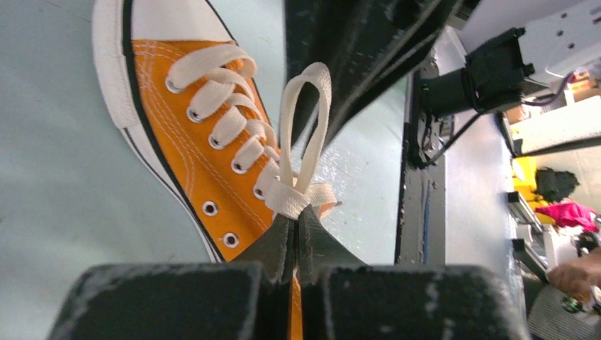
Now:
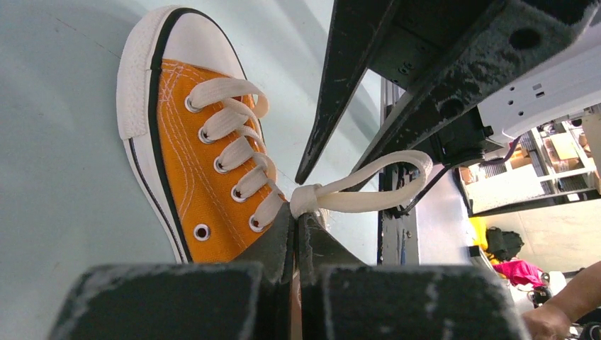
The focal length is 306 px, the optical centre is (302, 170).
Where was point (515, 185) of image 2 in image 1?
[576, 121]
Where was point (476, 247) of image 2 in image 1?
[516, 193]
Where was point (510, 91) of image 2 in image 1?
[561, 18]
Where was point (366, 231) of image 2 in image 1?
[386, 184]
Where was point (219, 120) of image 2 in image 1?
[205, 95]
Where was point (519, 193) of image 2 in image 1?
[580, 130]
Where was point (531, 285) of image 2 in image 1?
[580, 228]
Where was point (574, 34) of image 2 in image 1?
moved
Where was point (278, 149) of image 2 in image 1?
hidden
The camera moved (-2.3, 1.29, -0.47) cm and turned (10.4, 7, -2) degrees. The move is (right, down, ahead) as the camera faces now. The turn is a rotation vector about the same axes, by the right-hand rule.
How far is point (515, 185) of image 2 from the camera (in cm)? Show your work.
Match in image 1: (576, 121)
Lens distortion: small
Corrected for the turn = (576, 121) rotated by (-10.4, -7, 2) degrees = (513, 187)
Parallax in x = 513 - 515 = -2 px, too small to triangulate
Estimated depth ≈ 396.8 cm
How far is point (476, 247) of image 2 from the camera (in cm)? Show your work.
Match in image 1: (516, 193)
Lens distortion: small
Corrected for the turn = (516, 193) rotated by (-10.4, -7, 2) degrees = (468, 253)
Parallax in x = 468 - 476 = -8 px, too small to triangulate
Estimated depth ≈ 80.9 cm
